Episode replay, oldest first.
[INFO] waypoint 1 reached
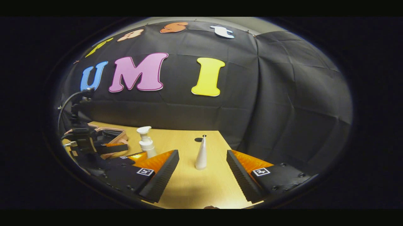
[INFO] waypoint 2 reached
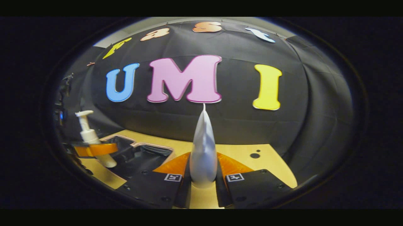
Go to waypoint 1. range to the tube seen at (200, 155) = 0.263 m
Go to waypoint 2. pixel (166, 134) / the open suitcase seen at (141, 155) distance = 0.231 m
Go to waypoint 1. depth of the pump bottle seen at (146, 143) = 0.239 m
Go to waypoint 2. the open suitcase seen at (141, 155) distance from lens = 0.340 m
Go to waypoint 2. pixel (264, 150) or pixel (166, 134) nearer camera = Pixel (264, 150)
